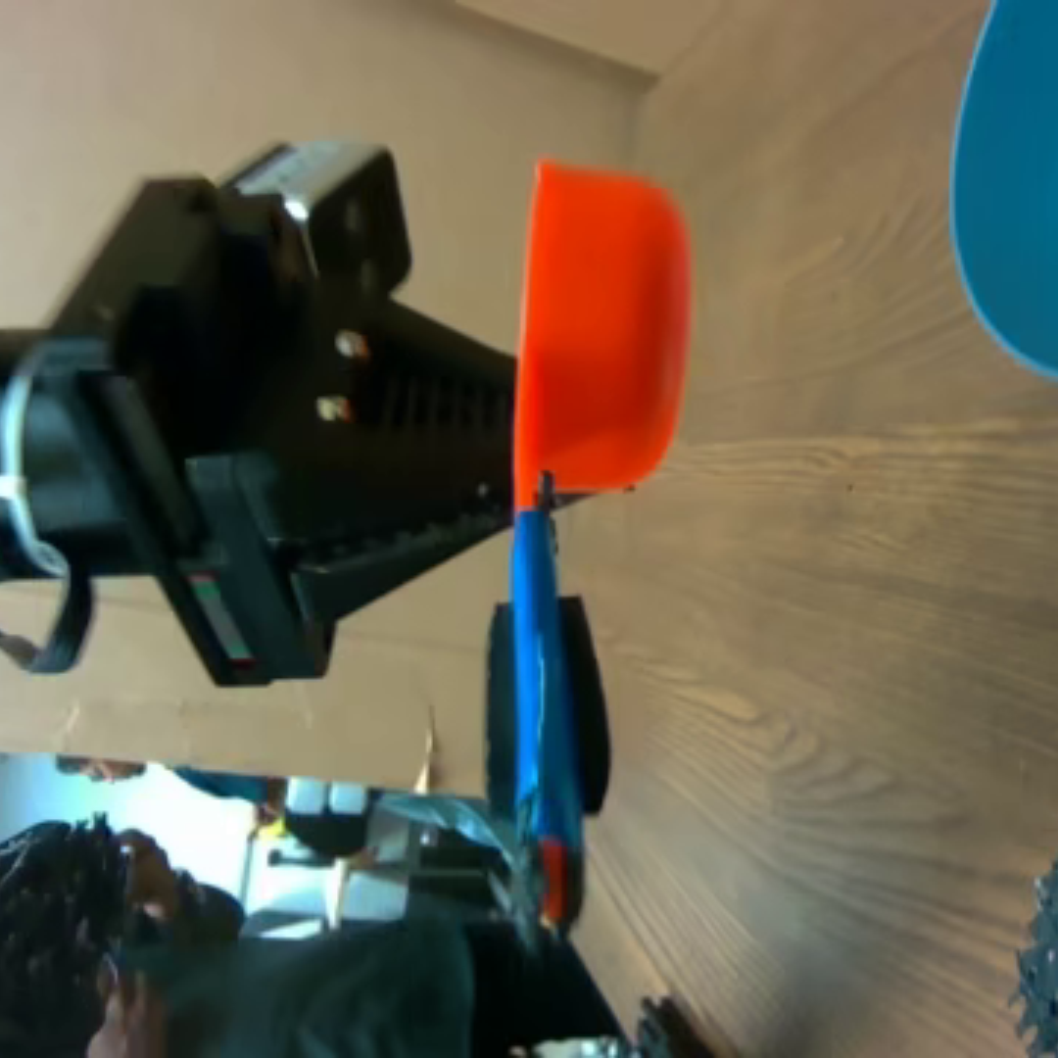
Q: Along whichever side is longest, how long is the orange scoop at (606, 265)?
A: 55 mm
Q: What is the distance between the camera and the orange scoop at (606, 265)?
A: 160 mm
